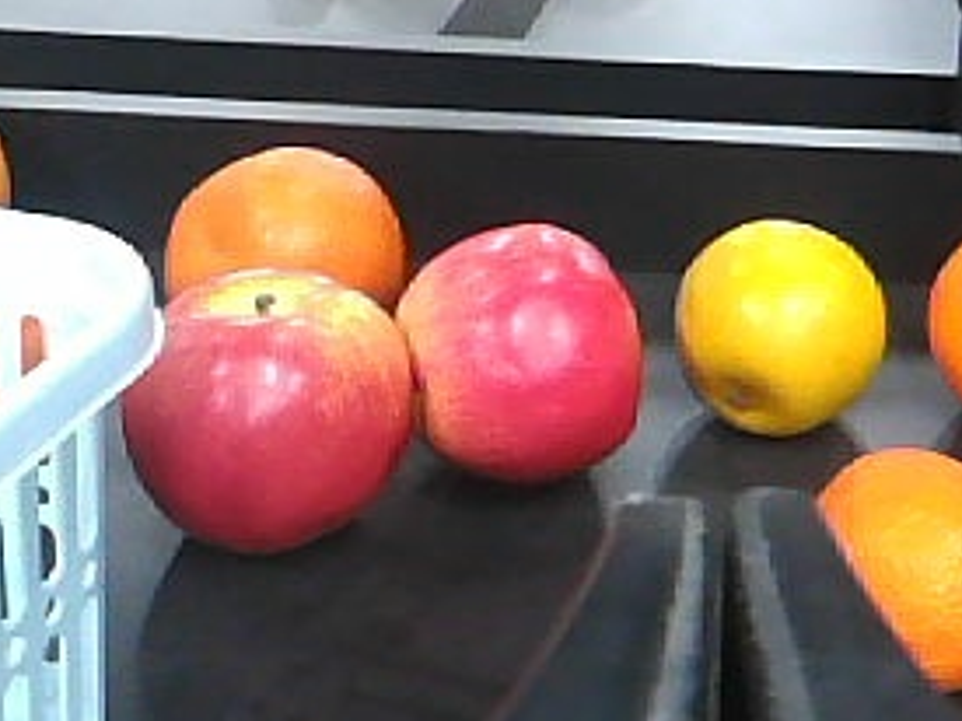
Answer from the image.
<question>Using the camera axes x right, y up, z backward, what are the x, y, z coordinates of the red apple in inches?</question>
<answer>(-2.6, -1.3, -23.1)</answer>
